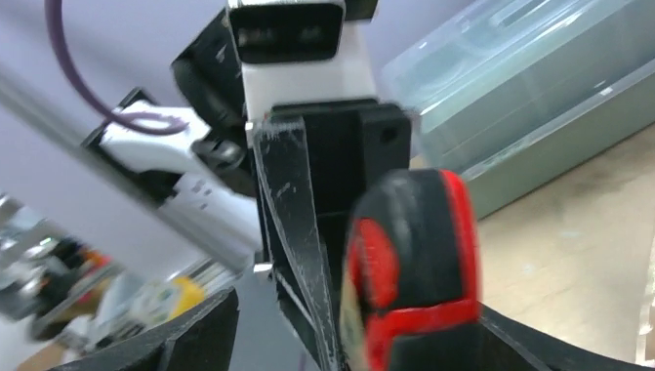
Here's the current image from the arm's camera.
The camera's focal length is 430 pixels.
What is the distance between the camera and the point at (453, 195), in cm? 6.8 cm.
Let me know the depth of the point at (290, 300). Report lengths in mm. 210 mm.
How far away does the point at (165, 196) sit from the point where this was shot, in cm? 51.3 cm.
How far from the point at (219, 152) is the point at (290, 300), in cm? 14.8 cm.
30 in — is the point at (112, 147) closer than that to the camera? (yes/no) Yes.
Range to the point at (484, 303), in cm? 53.4 cm.
